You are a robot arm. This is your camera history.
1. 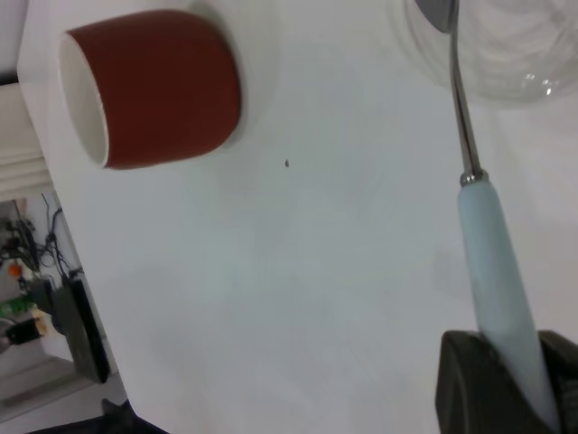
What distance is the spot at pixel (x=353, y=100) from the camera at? 26cm
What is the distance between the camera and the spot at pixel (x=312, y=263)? 34cm
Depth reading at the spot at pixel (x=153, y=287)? 62cm
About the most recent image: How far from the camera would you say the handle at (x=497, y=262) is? 12cm
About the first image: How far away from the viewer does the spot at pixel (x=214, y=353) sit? 52cm
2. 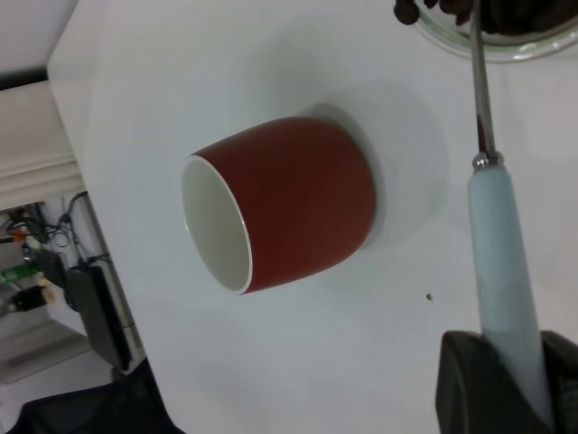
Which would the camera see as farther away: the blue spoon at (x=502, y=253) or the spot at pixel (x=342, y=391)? the spot at pixel (x=342, y=391)
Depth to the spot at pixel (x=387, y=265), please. 32cm
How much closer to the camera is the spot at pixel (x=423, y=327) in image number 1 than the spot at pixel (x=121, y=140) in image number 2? 37cm
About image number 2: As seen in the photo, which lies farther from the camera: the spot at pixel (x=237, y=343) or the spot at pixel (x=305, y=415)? the spot at pixel (x=237, y=343)
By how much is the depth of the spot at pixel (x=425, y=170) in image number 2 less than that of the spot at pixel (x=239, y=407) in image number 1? 23cm
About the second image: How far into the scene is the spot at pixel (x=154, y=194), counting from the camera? 61cm
